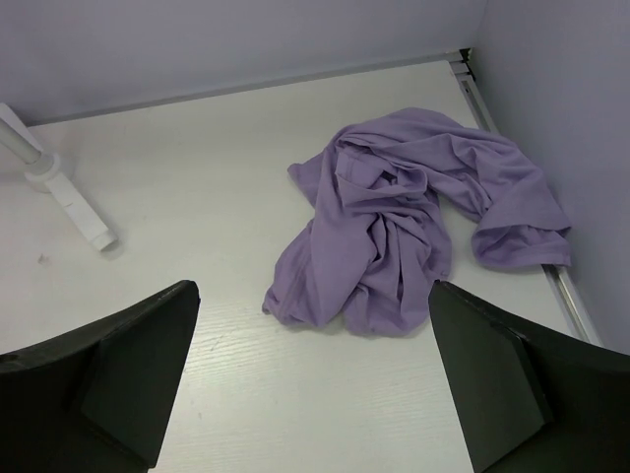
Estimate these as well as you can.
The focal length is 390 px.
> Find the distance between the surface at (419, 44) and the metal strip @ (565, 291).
approximately 43.2 cm
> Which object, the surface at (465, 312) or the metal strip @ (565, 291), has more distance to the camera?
the metal strip @ (565, 291)
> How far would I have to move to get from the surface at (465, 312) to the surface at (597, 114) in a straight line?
approximately 39.7 cm
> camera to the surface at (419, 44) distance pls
approximately 62.4 cm
